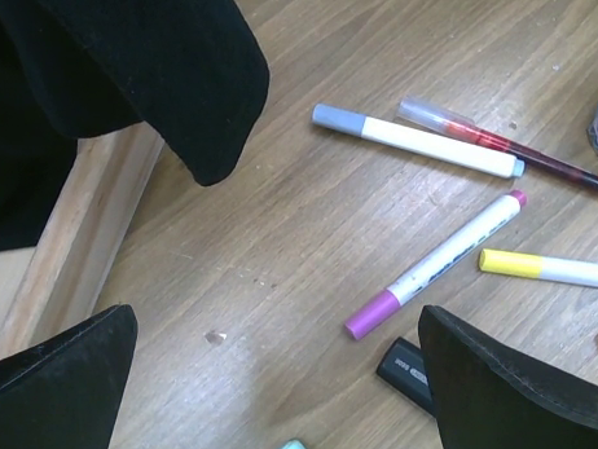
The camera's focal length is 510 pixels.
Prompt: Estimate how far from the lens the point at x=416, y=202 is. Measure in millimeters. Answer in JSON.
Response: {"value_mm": 292}

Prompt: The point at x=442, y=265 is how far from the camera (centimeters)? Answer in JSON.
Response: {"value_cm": 27.4}

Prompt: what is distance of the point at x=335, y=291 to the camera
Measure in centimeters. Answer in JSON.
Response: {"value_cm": 28.3}

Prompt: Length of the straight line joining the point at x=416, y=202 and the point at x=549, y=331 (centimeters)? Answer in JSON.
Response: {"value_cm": 10.1}

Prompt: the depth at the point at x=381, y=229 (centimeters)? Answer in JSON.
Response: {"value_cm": 29.0}

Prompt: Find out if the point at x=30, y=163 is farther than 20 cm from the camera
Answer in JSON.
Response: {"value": true}

